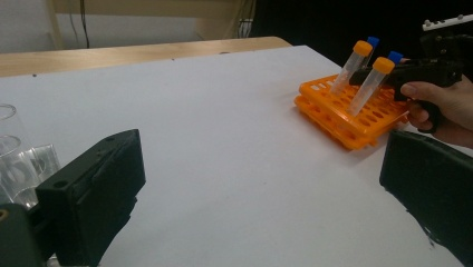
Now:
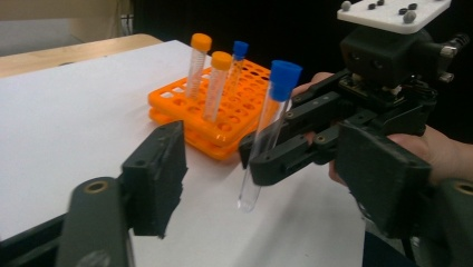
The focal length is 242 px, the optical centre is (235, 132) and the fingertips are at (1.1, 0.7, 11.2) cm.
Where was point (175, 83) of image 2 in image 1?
[321, 80]
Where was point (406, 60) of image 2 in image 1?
out of view
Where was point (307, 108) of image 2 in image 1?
out of view
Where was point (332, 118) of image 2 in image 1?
out of view
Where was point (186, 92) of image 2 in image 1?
[331, 88]
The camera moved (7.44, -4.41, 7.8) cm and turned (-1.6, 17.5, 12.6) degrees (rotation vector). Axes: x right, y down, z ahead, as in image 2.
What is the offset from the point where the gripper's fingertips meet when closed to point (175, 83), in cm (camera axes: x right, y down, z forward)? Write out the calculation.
Same point in image 1: (321, 80)
Lens distortion: small
Without the rotation = (321, 80) rotated by (1.6, -17.5, -12.6) degrees = (231, 67)
Shift in x = 231 - 175 = 56 px
Pixels from centre = 231 - 235 = -4 px
Depth = (focal length * move right - pixels from centre * move ahead) / shift = (242 * 7.44 - (-4) * 7.8) / 56 = (1800.48 - (-31.2)) / 56 = 1831.68 / 56 = 32.7 cm
Right of the camera = (x - centre x) * depth / focal length = (175 - 235) * 32.7 / 242 = -8.1 cm
Down from the camera = (y - centre y) * depth / focal length = (83 - 132) * 32.7 / 242 = -6.6 cm
From the fingertips = (right, down, depth) - fingertips = (-8.1, -6.6, 32.7) - (1.1, 0.7, 11.2) = (-9.2, -7.3, 21.5) cm
Between the fingers? no
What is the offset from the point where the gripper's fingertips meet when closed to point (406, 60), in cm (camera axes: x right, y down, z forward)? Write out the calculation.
Same point in image 1: out of view, so can't triangulate
Estimated depth: about 14.3 cm
Right of the camera = (x - centre x) * depth / focal length = (406 - 235) * 14.3 / 242 = 10.1 cm
Down from the camera = (y - centre y) * depth / focal length = (60 - 132) * 14.3 / 242 = -4.3 cm
From the fingertips = (right, down, depth) - fingertips = (10.1, -4.3, 14.3) - (1.1, 0.7, 11.2) = (9.0, -5.0, 3.1) cm
Between the fingers? no
